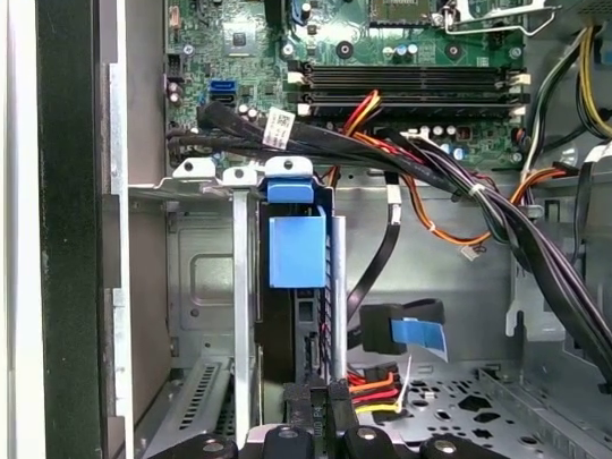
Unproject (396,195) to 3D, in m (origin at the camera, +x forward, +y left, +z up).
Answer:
(0.262, -0.052, 0.020)

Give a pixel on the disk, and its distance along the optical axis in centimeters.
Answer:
(297, 251), 16.5 centimeters

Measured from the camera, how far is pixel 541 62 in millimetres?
322

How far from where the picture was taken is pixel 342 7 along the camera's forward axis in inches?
11.90

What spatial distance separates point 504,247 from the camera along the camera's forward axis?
0.334 metres

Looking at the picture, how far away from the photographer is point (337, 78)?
295 mm

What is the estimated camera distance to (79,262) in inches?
5.65

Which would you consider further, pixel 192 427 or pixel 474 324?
pixel 474 324

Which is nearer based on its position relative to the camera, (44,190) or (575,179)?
(44,190)

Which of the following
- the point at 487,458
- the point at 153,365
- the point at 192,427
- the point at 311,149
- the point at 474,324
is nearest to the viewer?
the point at 487,458

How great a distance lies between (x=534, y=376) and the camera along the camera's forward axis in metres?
0.311

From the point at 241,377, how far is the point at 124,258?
0.062 metres

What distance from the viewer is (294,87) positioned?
30.0 cm

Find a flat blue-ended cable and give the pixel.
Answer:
[406, 328]

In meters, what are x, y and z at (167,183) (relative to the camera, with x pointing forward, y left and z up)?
(0.167, 0.052, 0.017)

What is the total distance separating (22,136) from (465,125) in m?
0.307

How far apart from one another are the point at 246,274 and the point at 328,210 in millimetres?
40

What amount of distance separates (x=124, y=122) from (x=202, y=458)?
4.26 inches

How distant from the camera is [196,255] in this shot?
31.3cm
